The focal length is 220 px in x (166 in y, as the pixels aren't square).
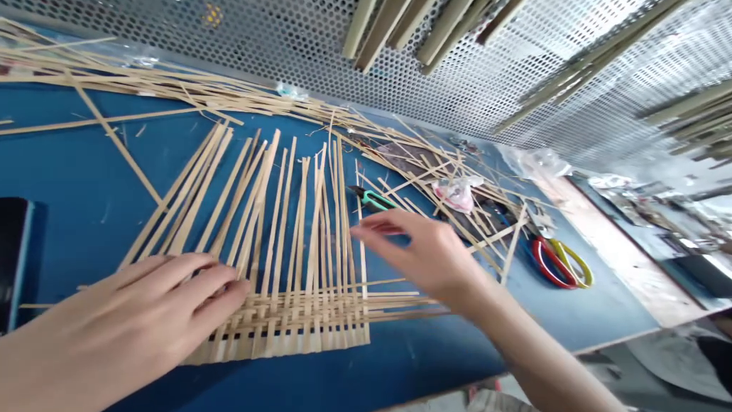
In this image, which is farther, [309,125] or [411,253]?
[309,125]

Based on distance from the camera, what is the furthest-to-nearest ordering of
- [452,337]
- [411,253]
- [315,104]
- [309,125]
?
[315,104]
[309,125]
[452,337]
[411,253]

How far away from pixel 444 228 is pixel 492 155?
59.3cm

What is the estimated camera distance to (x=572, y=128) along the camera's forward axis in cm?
73.2

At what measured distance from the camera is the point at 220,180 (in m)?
0.24

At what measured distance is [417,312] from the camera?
0.24 meters

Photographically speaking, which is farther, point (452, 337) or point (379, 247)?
point (452, 337)

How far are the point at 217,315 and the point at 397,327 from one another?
0.568 ft

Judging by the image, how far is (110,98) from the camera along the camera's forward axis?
24.3 centimetres

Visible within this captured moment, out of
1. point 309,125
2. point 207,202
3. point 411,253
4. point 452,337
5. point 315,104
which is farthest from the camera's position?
point 315,104

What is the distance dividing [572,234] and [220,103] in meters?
0.78

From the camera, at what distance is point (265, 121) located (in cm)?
34.0

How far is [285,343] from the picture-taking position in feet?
0.57

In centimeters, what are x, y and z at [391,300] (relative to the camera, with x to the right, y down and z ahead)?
(2.5, 13.1, 23.9)

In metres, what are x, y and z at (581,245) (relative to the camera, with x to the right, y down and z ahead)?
(0.472, 0.116, 0.552)

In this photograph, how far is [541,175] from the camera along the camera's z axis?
72.2 centimetres

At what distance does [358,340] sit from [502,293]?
0.13 m

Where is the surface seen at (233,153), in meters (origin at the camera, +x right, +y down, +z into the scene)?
(-0.173, -0.091, 0.272)

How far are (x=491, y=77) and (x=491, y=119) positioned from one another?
0.14m

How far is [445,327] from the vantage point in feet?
0.82

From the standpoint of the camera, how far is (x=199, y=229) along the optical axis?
0.19 m

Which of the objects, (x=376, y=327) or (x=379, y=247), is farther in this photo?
(x=376, y=327)

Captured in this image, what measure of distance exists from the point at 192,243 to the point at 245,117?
26.6 centimetres
